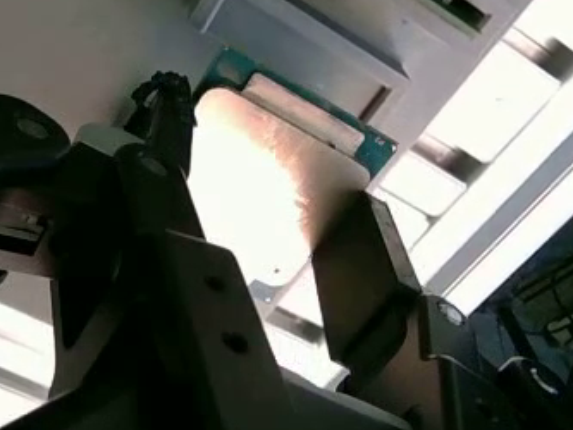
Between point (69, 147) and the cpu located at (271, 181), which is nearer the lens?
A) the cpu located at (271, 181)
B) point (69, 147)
B
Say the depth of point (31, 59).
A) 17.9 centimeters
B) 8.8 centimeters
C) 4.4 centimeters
A
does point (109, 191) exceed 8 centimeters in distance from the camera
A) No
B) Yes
B
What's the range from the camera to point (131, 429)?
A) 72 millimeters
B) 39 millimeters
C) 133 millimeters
A
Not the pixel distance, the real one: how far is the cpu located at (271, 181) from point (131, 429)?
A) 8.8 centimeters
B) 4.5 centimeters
A
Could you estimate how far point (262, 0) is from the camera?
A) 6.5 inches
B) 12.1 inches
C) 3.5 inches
A
